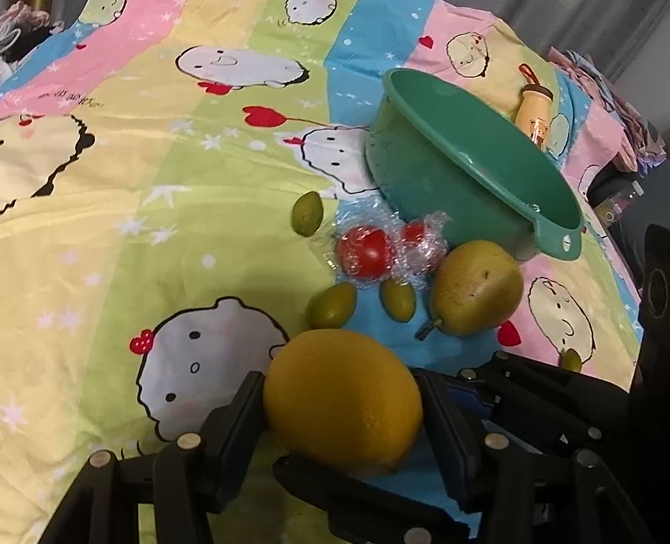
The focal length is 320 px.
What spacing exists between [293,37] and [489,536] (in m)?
0.559

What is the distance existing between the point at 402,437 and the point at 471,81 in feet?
1.922

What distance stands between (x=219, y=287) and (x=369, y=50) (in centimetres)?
47.6

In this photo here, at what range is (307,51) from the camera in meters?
0.419

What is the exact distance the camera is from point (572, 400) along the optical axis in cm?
10.0

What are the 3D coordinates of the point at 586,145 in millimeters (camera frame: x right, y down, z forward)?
(600, -326, 558)

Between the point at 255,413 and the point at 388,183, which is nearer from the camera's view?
the point at 255,413

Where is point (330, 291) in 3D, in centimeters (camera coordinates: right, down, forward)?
(-0.2, 1.0, 16.2)

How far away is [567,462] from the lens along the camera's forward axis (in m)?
0.060

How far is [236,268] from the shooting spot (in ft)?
0.540

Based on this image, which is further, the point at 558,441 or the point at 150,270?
the point at 150,270

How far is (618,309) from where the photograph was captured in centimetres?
32.9

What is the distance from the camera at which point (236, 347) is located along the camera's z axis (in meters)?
0.140

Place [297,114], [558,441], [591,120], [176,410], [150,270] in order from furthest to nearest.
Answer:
[591,120] > [297,114] > [150,270] > [176,410] > [558,441]

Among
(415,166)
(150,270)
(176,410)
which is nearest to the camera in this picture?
(176,410)

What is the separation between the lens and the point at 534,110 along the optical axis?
1.496ft

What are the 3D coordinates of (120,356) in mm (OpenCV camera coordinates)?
(-96, 35, 117)

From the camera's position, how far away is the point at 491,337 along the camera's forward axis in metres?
0.197

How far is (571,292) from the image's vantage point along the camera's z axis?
0.275 m

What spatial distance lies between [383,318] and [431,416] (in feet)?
0.283

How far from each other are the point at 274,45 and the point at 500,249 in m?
0.450

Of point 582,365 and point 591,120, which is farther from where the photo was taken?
point 591,120

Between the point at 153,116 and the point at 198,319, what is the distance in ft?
0.633
